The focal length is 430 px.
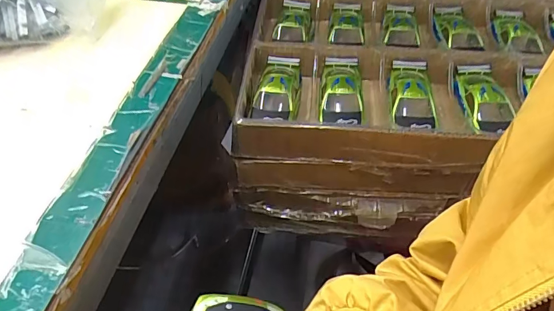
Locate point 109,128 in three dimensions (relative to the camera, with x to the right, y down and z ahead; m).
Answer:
(-0.132, -0.021, 0.341)

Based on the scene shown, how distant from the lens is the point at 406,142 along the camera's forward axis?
1.413 ft

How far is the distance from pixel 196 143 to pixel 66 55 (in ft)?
2.43

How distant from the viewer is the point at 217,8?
1.587 feet

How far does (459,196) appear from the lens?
0.50 meters

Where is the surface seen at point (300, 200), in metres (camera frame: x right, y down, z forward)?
(0.028, 0.055, 0.517)

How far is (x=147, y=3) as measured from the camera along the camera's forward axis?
49.3 cm

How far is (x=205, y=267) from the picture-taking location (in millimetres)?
1161

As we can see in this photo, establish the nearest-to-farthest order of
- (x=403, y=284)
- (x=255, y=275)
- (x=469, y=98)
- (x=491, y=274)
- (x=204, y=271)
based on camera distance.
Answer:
(x=491, y=274) < (x=403, y=284) < (x=469, y=98) < (x=255, y=275) < (x=204, y=271)

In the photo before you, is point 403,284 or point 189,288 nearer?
point 403,284

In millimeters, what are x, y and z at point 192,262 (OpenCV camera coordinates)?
(-233, 292, 1182)

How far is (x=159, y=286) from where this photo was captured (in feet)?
3.60

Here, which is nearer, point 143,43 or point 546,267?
point 546,267

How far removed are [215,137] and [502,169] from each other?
0.95 m

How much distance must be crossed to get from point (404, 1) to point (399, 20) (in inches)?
1.98

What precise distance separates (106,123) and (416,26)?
44.8 centimetres

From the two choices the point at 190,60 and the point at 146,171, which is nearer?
the point at 146,171

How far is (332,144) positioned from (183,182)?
0.82m

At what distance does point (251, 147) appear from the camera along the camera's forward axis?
1.519ft

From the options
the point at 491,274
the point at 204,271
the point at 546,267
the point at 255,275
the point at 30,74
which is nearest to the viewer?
the point at 546,267

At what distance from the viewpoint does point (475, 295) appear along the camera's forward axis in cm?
21.0

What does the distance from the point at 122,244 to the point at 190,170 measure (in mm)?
864

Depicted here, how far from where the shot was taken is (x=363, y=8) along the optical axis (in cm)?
61.6
